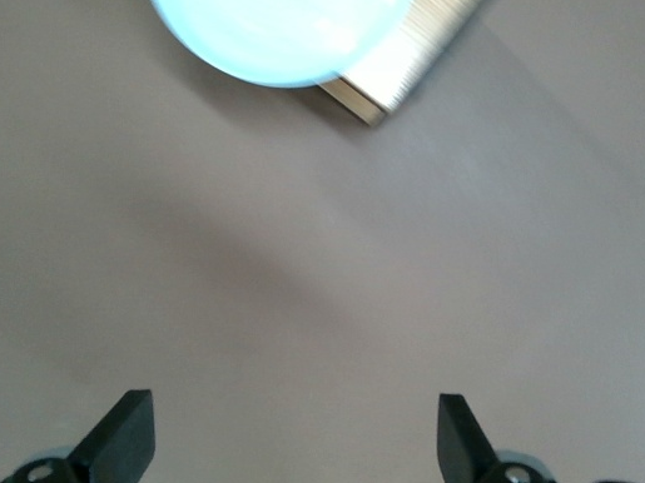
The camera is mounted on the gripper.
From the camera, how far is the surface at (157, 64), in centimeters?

51.0 centimeters

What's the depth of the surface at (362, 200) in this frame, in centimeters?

52.4 centimeters

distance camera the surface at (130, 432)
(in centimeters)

13.6 centimeters

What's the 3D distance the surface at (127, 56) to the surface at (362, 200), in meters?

0.293 meters

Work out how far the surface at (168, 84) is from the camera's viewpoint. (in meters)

0.512 meters

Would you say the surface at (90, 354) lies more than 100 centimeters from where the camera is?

Nope

